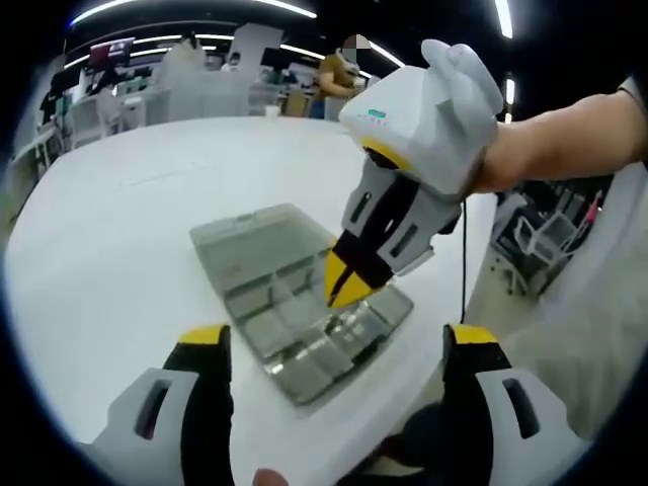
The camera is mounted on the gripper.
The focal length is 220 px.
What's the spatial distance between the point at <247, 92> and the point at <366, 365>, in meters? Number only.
1.334
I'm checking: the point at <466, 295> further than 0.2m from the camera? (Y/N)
Y
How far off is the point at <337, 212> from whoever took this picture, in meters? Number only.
0.416
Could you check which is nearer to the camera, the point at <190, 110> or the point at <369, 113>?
point at <369, 113>
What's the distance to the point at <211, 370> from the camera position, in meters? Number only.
0.060
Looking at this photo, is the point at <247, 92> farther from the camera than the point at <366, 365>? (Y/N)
Y
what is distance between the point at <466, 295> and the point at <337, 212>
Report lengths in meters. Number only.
0.292
